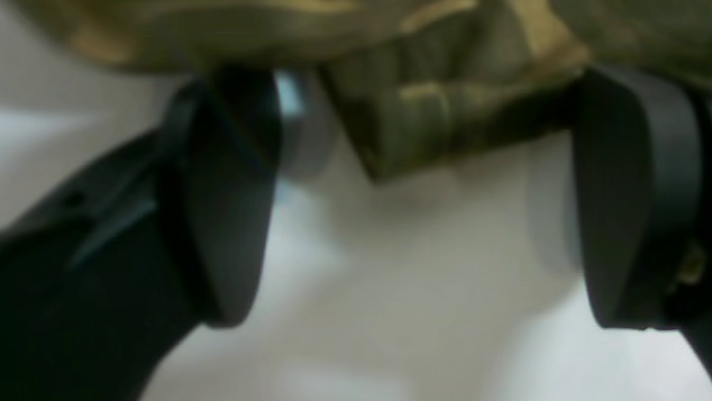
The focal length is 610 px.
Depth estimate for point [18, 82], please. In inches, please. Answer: 5.0 in or so.
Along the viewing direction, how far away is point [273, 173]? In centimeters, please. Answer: The depth is 12.1 cm.
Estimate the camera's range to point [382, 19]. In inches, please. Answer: Roughly 4.2 in.
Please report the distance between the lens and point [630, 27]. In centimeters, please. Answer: About 11.2 cm.
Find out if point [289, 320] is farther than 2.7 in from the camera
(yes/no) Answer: Yes.
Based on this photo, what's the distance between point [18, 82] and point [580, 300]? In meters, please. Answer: My estimate is 0.118 m.
